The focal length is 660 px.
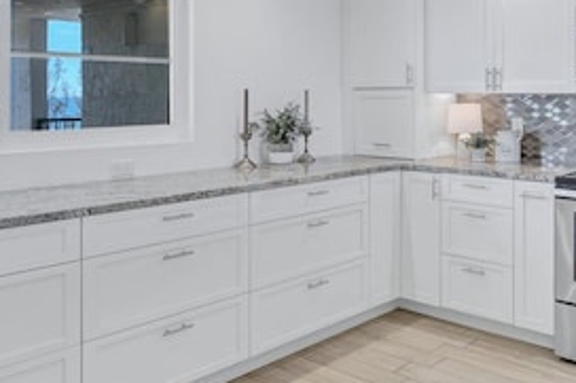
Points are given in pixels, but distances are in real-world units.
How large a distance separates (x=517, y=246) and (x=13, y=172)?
97.7 inches

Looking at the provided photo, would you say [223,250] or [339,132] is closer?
[223,250]

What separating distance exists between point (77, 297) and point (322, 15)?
2.51 m

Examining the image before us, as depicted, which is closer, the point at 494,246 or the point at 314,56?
the point at 494,246

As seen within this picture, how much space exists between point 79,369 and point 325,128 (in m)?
2.27

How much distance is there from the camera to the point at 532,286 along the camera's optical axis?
137 inches

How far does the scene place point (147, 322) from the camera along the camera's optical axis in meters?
2.93

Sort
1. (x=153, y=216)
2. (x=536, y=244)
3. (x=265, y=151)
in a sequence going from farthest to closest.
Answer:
(x=265, y=151) > (x=536, y=244) > (x=153, y=216)

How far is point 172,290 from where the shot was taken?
3005mm

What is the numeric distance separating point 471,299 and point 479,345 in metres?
0.27

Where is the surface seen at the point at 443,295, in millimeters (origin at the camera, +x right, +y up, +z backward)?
(922, -598, -3910)

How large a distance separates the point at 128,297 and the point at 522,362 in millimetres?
1938

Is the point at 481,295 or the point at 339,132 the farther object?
the point at 339,132

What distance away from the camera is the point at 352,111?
454 cm

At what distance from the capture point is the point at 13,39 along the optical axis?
3196mm

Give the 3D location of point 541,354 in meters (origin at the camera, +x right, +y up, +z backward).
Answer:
(1.33, -0.85, -3.46)

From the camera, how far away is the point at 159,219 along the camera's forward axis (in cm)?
293

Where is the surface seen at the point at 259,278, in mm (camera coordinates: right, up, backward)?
(-119, -403, -3344)

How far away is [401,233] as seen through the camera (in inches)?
161

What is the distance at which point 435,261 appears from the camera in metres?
3.92

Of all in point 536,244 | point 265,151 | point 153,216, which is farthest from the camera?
point 265,151

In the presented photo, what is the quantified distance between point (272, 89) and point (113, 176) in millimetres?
1149

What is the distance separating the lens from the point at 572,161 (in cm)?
382
